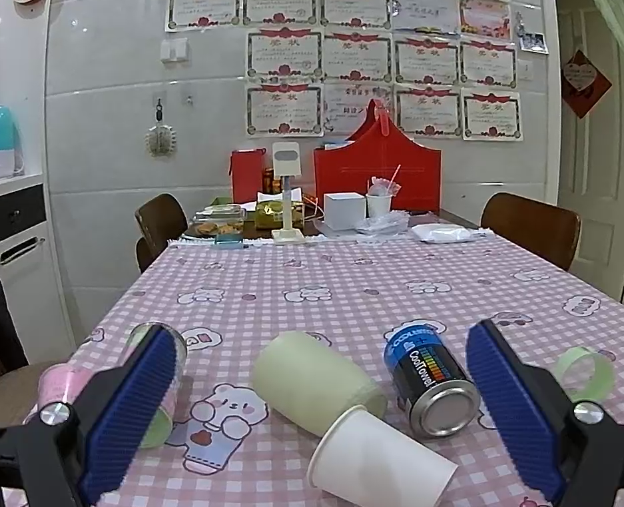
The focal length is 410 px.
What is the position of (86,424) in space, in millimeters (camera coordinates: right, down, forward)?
(-47, 37, 72)

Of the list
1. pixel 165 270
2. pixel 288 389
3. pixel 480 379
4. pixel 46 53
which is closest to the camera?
pixel 480 379

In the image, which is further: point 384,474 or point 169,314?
point 169,314

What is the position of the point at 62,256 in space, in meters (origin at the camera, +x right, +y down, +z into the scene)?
(-1.032, 0.034, 1.481)

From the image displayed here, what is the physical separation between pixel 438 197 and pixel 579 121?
152.3 centimetres

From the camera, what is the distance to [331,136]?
1.45 m

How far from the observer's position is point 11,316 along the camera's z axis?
1.14 meters

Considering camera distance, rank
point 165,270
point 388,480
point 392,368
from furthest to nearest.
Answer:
point 165,270 > point 392,368 > point 388,480

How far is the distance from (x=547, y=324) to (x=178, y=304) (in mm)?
563

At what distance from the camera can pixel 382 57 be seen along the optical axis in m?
1.38

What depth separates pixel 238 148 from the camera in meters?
1.43

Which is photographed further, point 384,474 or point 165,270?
point 165,270

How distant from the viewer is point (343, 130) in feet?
4.74

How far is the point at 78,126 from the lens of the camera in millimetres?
1344

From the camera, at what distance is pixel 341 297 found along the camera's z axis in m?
0.66

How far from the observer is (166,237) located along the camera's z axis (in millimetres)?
1036

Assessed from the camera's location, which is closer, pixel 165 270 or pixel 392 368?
pixel 392 368

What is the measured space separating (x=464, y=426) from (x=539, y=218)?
34.61 inches

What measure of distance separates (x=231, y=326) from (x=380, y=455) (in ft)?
1.15

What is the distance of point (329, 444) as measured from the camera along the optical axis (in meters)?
0.27

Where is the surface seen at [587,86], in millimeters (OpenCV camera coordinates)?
(1669, -973, 1923)

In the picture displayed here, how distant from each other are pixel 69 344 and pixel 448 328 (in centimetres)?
161.9

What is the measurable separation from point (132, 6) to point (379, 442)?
160.7 centimetres
